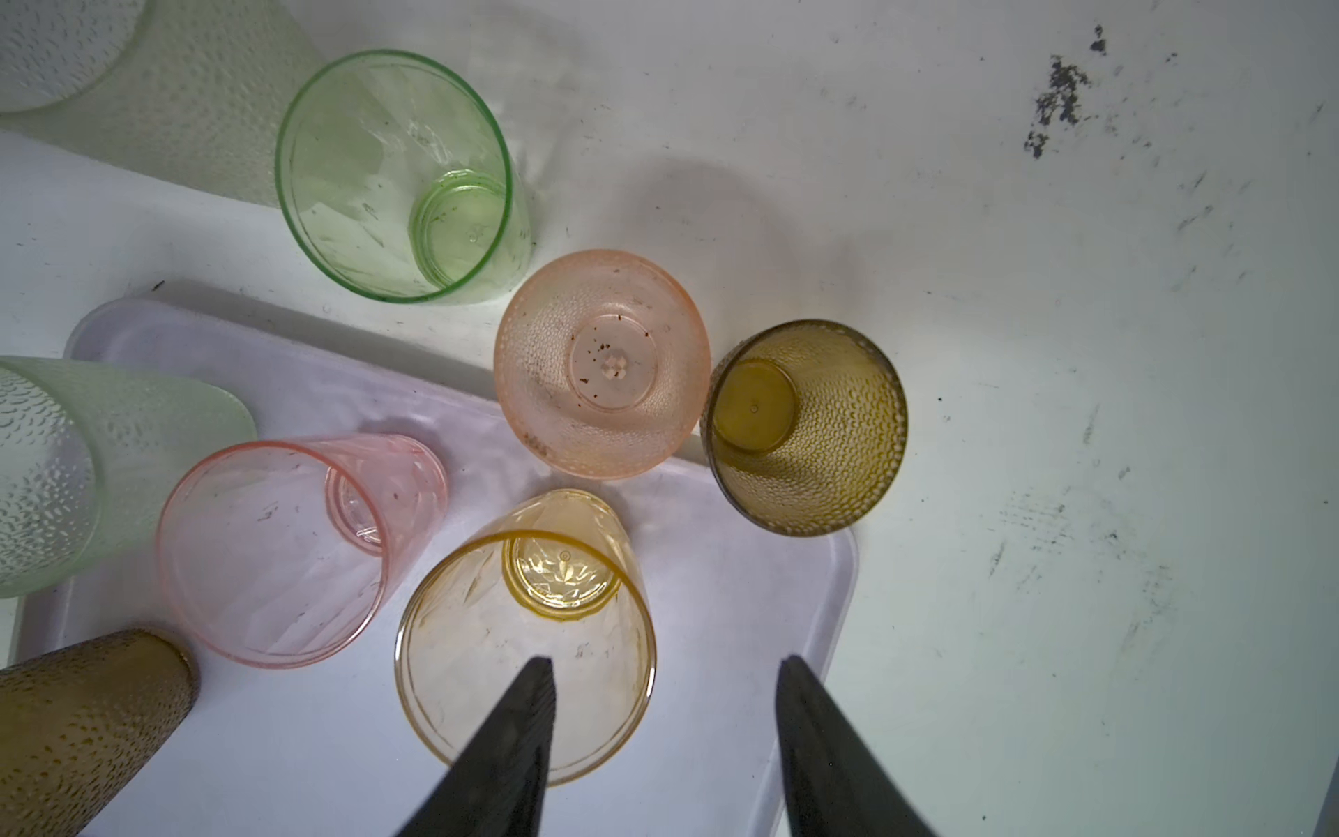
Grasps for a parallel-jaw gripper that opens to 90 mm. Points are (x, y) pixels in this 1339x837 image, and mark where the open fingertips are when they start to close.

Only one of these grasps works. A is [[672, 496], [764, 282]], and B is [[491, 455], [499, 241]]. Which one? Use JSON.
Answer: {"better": "A", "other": "slips"}

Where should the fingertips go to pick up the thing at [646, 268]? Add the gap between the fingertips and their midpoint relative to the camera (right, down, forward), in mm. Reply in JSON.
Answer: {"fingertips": [[669, 488], [723, 299]], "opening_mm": 75, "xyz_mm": [11, -6, 192]}

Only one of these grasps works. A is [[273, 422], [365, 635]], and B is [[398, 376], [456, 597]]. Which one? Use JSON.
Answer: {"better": "A", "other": "slips"}

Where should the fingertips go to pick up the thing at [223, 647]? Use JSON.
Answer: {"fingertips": [[267, 419], [389, 629]]}

